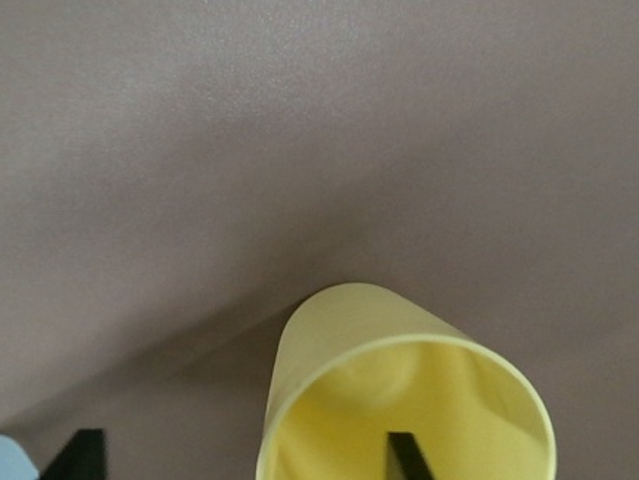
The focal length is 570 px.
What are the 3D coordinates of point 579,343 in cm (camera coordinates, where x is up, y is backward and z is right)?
(-4.2, -23.9, 10.5)

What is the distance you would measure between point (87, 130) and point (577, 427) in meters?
0.230

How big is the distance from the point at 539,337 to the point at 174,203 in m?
0.154

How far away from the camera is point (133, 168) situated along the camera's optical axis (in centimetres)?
20.2

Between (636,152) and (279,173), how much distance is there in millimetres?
138

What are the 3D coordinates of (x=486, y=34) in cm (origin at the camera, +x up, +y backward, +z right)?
(7.4, -20.9, 6.0)

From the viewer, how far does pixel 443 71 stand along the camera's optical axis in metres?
0.210

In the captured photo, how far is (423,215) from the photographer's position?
219 mm

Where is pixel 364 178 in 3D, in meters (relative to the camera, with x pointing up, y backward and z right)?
(0.023, -0.214, 0.016)

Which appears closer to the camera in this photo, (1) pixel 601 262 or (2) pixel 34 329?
(2) pixel 34 329

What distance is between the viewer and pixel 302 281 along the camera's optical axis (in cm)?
21.8

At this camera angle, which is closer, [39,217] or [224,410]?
[39,217]

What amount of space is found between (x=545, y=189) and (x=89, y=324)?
7.14 inches

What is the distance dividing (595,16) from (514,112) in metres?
0.044

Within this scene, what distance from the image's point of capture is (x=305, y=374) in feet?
0.458

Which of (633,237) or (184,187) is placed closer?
(184,187)

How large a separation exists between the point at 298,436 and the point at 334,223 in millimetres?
79

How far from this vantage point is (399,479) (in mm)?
136

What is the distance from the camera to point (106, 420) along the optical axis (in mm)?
219

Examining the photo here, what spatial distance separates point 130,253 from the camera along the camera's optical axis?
0.681ft

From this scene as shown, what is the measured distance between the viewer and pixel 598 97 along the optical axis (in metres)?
0.219
